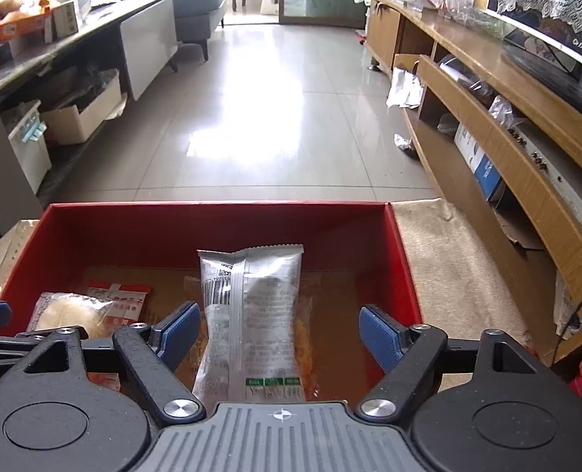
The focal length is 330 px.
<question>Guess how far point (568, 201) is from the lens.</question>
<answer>0.318 m</answer>
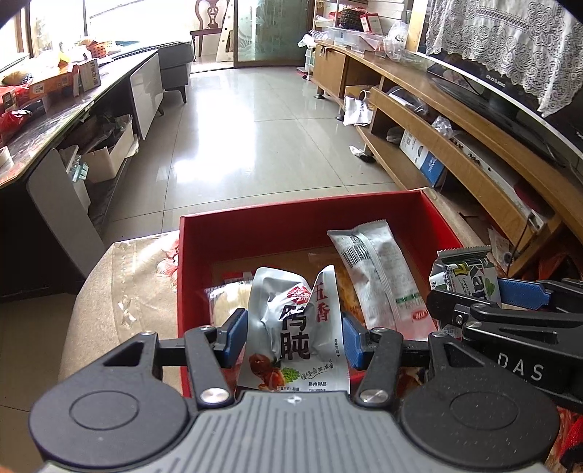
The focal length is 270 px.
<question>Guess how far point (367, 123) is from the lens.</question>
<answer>0.913 m</answer>
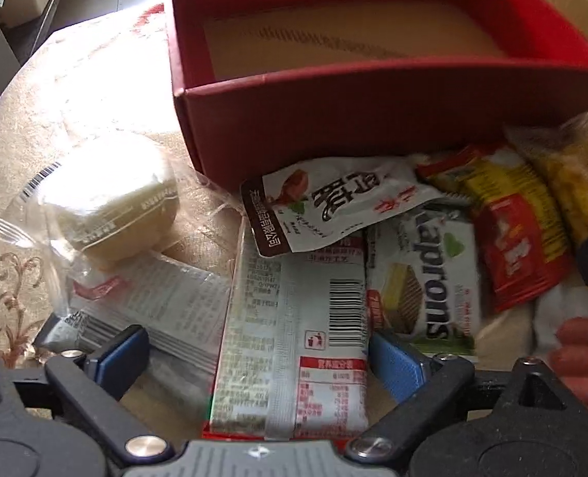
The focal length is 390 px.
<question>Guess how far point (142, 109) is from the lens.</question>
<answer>0.224 m</answer>
